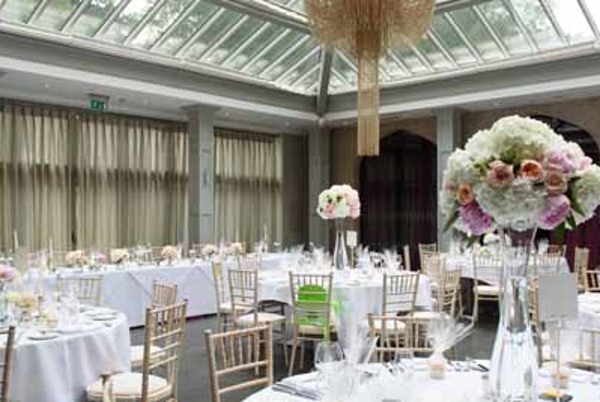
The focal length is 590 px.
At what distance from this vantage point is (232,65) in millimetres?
11523

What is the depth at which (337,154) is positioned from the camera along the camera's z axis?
48.1 feet

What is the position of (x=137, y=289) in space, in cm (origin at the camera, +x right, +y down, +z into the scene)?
(-223, 122, 820)

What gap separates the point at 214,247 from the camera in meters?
9.99

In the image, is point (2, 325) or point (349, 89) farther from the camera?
point (349, 89)

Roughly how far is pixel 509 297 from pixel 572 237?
11.1 m

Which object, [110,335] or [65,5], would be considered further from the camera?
[65,5]

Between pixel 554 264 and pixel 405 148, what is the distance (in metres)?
7.17

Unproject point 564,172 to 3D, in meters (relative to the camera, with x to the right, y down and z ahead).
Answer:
(0.93, -0.10, 2.06)

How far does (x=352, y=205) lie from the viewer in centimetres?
705

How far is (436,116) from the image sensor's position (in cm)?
1254

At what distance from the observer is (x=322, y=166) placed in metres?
14.4

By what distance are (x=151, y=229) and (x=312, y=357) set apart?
6.88 metres

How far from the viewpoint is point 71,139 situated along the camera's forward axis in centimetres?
1146

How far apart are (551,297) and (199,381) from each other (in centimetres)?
418

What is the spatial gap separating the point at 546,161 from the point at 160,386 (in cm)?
284

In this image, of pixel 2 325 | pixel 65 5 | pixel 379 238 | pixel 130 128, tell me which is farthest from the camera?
pixel 379 238

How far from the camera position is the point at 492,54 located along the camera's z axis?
10.8 meters

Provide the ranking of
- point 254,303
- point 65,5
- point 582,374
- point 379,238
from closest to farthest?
1. point 582,374
2. point 254,303
3. point 65,5
4. point 379,238

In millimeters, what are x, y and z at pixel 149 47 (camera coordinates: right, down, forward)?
(-2529, -2581, 10156)

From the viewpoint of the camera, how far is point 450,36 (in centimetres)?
1063

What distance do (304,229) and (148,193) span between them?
4.34m
